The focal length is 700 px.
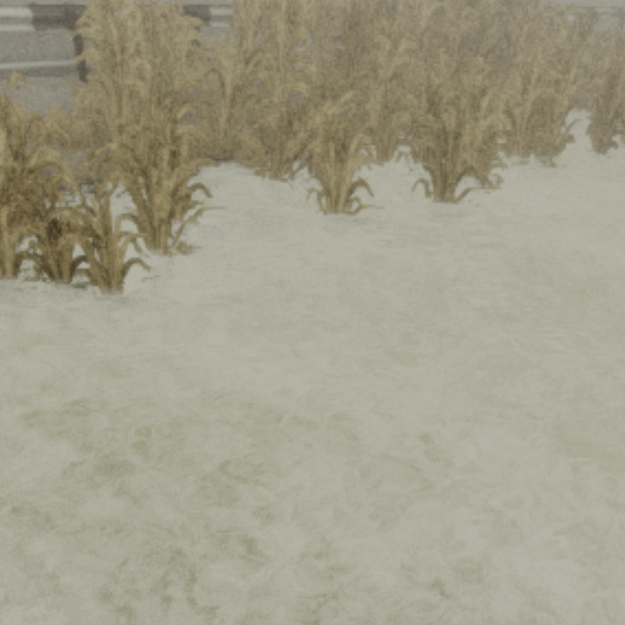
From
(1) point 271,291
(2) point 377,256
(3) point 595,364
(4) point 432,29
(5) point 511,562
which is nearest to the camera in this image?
(5) point 511,562

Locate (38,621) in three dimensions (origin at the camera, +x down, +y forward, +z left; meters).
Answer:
(1.82, 4.11, 1.60)

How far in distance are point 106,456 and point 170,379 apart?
1137 millimetres

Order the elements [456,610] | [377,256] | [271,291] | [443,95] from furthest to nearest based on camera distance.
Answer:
1. [443,95]
2. [377,256]
3. [271,291]
4. [456,610]

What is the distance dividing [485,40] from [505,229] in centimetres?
493

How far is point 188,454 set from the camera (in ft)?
18.2

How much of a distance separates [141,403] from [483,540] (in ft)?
10.0

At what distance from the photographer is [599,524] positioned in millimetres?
4969

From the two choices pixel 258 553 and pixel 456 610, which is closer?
pixel 456 610

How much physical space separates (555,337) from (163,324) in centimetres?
412

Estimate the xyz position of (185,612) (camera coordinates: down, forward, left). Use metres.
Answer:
(1.83, 4.18, 0.78)

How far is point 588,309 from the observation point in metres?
8.27

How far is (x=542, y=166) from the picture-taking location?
11976 mm

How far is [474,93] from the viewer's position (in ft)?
32.8

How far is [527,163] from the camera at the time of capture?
40.2 ft

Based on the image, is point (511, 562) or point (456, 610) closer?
point (456, 610)

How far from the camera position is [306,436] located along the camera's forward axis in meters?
5.81

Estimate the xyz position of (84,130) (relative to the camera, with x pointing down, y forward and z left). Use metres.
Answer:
(-1.97, 9.29, 2.55)

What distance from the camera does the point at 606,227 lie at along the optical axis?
407 inches

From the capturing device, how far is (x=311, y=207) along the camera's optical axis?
10399 mm

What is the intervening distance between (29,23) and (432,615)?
10.2 meters

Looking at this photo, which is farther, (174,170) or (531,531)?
(174,170)

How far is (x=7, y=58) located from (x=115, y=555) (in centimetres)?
940
